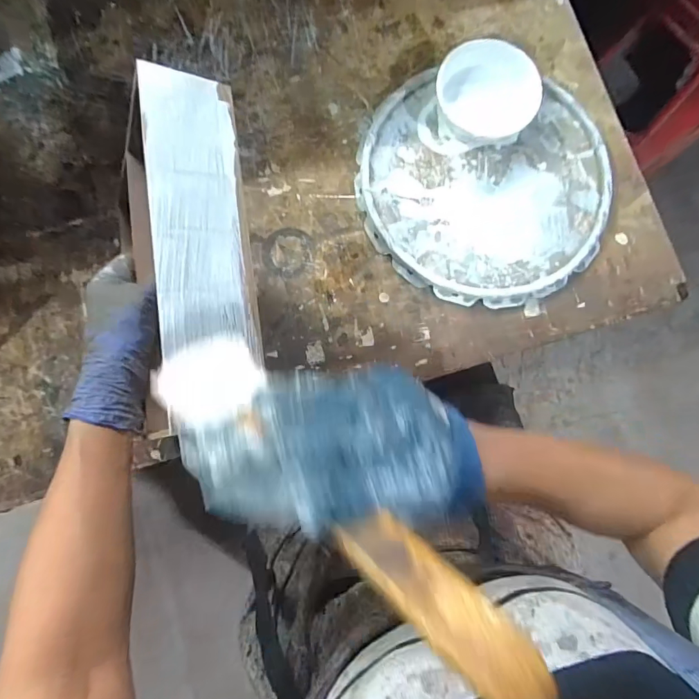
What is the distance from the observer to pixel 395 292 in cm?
48.5

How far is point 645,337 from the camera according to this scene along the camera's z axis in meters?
1.107

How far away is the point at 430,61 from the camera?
0.530m

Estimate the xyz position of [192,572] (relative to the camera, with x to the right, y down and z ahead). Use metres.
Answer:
(-0.364, 0.516, 0.965)

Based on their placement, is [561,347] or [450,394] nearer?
[450,394]

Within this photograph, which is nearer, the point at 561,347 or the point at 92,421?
the point at 92,421

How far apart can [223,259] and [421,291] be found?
263 mm

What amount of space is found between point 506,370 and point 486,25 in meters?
0.760

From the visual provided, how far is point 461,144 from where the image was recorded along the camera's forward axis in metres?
0.509

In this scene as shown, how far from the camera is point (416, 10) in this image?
543 mm

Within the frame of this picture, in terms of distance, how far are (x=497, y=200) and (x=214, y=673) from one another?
1.089 meters

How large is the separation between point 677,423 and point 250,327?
122.5 cm

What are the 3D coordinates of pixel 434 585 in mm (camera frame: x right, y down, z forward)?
(30, 83, 146)

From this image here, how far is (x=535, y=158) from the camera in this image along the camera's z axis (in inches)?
19.90

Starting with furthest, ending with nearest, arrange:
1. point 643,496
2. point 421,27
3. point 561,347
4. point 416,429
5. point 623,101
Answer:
point 623,101, point 561,347, point 421,27, point 643,496, point 416,429

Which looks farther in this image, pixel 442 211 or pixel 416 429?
pixel 442 211

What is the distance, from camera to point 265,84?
521 millimetres

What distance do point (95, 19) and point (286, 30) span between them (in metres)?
0.241

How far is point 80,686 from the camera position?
218 mm

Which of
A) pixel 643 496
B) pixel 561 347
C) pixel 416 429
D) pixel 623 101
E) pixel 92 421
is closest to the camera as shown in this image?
pixel 416 429

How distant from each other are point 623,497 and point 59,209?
61.8 centimetres

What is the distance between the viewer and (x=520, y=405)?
1086 mm

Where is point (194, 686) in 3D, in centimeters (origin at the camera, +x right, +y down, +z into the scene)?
(-33.4, 72.5, 89.4)
